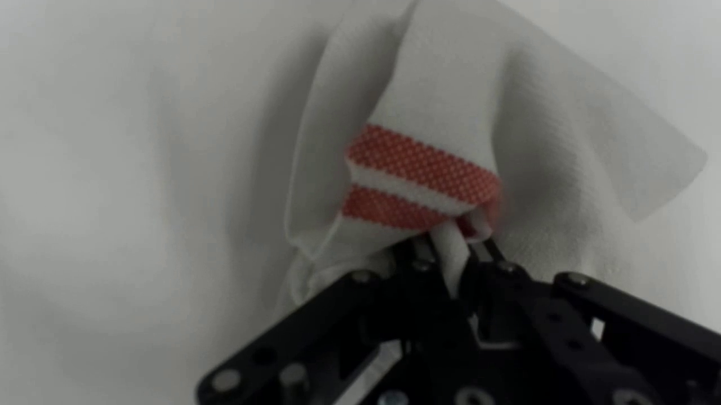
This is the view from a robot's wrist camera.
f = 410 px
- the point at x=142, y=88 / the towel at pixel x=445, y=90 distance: 111 millimetres.
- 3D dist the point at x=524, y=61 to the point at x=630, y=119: 51 millimetres.
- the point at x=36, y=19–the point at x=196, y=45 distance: 55 millimetres.
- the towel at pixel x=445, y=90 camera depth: 135 millimetres.
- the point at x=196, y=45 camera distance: 156 millimetres.
